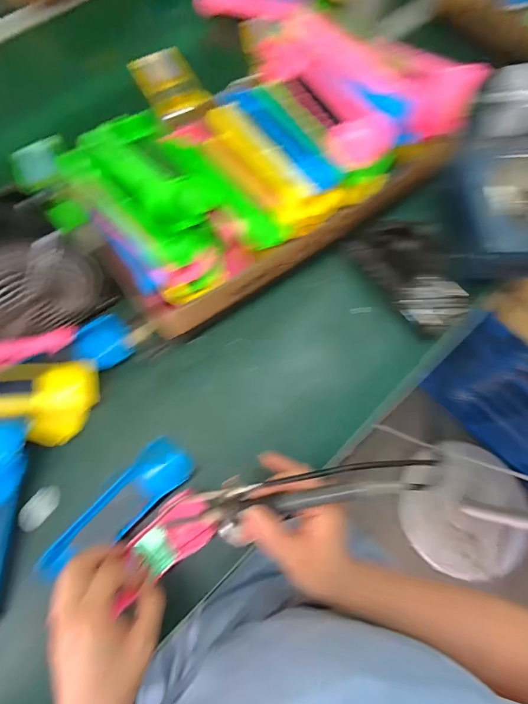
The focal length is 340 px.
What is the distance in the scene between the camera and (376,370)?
0.451m

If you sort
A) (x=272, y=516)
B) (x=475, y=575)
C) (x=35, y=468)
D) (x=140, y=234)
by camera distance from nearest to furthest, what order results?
(x=272, y=516) < (x=140, y=234) < (x=35, y=468) < (x=475, y=575)

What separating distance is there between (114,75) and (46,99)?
0.480 feet

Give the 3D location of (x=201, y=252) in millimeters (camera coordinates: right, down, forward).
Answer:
(-61, -97, 335)

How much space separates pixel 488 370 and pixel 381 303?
62.3 cm

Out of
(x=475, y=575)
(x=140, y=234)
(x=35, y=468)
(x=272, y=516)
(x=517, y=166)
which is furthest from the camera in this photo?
(x=475, y=575)

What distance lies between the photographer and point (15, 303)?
332mm

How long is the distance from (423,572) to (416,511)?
162mm

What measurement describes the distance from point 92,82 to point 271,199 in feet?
2.046

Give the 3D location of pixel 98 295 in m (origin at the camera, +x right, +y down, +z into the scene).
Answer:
(-0.188, -0.065, 0.389)

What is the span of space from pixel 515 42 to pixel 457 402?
2.705ft

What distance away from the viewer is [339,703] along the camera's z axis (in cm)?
18.4

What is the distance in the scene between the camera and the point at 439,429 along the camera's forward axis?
3.609ft

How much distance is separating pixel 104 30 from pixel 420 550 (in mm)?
1452

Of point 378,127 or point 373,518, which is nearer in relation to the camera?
point 378,127

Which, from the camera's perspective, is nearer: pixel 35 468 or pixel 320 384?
pixel 35 468

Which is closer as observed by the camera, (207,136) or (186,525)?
(186,525)

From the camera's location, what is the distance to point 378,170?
1.194 feet

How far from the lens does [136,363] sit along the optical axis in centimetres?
39.5

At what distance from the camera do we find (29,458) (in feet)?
1.154

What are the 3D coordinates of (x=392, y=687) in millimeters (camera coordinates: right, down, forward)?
(71, 185, 189)

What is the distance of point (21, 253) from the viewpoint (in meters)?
0.297

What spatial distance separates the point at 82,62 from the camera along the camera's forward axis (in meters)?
0.657
